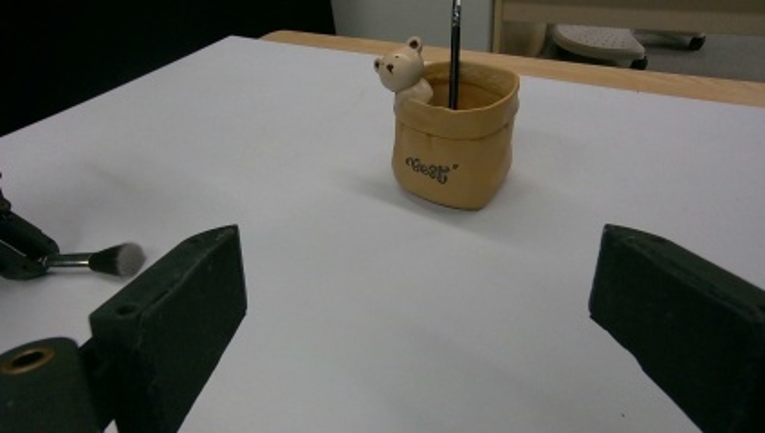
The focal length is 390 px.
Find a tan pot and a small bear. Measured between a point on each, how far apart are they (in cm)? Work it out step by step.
Tan pot: at (453, 148), depth ≈ 23.7 cm
Small bear: at (399, 67), depth ≈ 22.6 cm
Offset in the image plane ≈ 5.6 cm
Depth offset = 23.7 − 22.6 = 1.1 cm
Straight-line distance = √(offset in the image plane² + depth offset²) = √(5.6² + 1.1²) = 5.7 cm
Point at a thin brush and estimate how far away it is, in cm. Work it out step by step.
Location: (118, 260)
Opposite edges: (42, 259), (143, 259)
Apparent size = 143 − 42 = 101 px
Real size ≈ 7.1 cm
Distance from the camera = focal length × real size / apparent size = 390 × 7.1 / 101 = 27.4 cm
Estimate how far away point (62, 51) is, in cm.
105.5
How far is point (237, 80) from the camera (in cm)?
50.7
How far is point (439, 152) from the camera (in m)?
0.242
